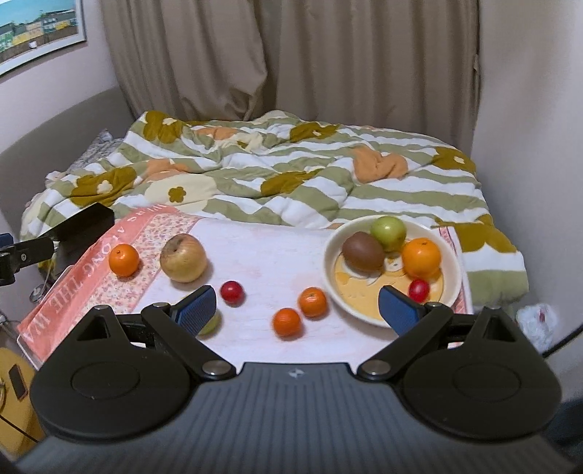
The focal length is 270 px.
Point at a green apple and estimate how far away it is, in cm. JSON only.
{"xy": [387, 229], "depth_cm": 37.8}
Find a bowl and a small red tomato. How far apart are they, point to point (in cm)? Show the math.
Bowl: pixel (450, 267), depth ≈ 34.2 cm
Small red tomato: pixel (231, 292), depth ≈ 34.5 cm
Difference across the image ≈ 30.6 cm
Depth difference = 34.5 − 34.2 = 0.3 cm
Distance = √(difference across the image² + depth difference²) = √(30.6² + 0.3²) = 30.6 cm
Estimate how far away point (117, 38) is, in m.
1.144
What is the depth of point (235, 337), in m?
0.316
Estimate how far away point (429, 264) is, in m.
0.331
